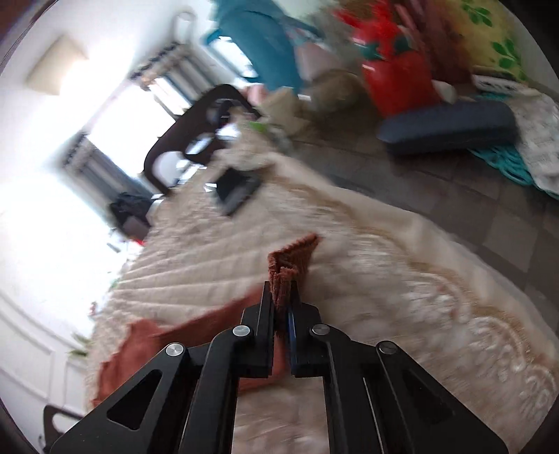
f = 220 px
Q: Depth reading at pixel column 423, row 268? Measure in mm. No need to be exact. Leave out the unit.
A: 103
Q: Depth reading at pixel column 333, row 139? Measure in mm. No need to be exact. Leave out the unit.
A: 258
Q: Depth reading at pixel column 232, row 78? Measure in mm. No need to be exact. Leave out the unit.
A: 2826
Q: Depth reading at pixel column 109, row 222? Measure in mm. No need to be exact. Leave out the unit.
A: 2899
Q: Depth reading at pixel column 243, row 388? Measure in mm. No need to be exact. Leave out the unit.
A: 110
